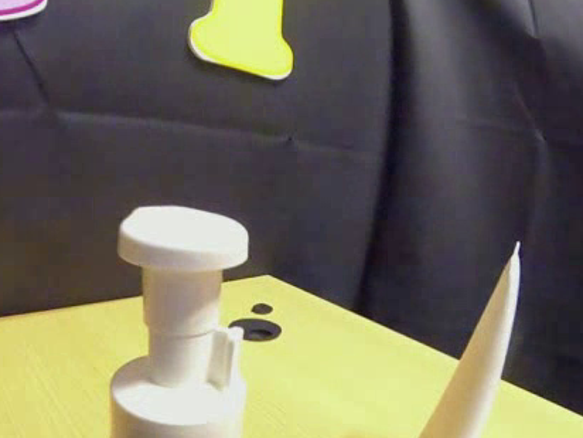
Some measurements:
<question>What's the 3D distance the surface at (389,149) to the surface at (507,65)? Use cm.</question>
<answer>26.8</answer>
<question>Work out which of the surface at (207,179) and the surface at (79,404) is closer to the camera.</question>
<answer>surface at (79,404)</answer>
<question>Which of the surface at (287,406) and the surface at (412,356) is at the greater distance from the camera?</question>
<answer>surface at (412,356)</answer>
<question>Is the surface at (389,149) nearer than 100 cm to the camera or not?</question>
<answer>yes</answer>
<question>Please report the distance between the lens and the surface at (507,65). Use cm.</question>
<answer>63.7</answer>
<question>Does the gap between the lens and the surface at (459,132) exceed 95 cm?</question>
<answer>no</answer>
